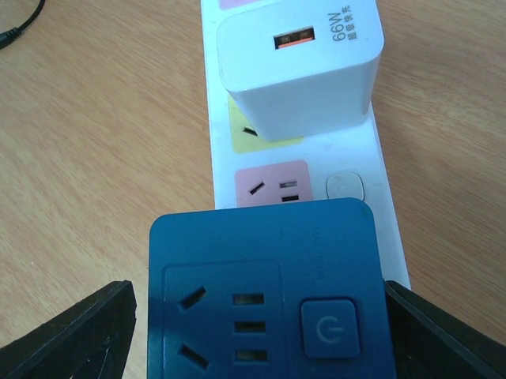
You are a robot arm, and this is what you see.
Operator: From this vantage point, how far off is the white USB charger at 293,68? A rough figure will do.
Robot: Approximately 91 mm.
